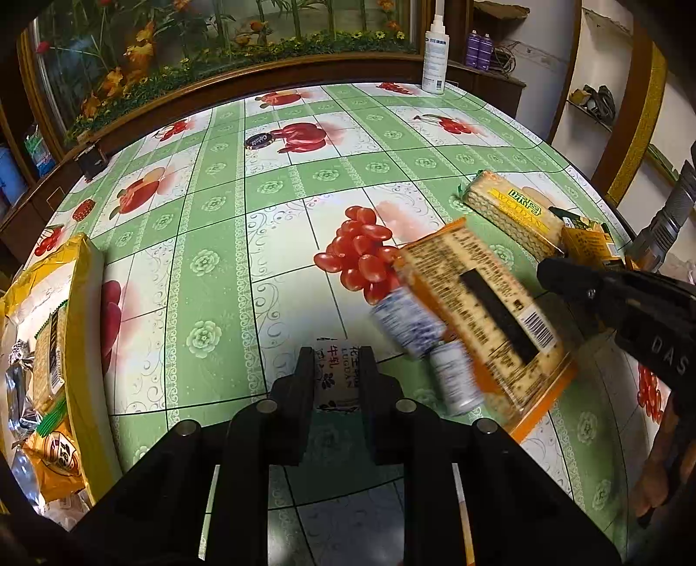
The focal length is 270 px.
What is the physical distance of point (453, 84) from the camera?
0.934m

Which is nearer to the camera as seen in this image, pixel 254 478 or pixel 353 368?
pixel 254 478

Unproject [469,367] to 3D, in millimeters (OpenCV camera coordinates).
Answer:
(64, 39, 113)

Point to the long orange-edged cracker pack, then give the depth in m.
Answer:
[483, 314], 0.120 m

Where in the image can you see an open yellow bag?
(83, 279)

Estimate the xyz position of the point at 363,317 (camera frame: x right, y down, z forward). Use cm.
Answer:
(1.5, 1.7, 14.2)

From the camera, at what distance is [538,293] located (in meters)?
0.145

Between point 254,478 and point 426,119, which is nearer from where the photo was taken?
point 254,478

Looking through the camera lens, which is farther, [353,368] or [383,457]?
[353,368]

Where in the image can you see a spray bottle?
(435, 57)

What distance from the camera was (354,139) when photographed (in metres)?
0.263

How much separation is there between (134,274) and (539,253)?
1.029 feet

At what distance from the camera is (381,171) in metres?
0.222

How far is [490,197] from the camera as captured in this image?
0.173 m

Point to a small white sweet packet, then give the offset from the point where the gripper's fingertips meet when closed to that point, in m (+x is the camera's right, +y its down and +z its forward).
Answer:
[337,379], offset (0.001, 0.005, -0.021)

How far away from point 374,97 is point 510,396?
442 millimetres

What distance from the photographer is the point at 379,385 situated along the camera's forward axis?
0.091 meters

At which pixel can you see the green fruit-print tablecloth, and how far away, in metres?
(209, 261), 0.171 metres

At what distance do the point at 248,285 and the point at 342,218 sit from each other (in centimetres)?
8.0

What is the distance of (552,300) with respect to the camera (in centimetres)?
14.1

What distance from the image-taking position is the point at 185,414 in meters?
0.114
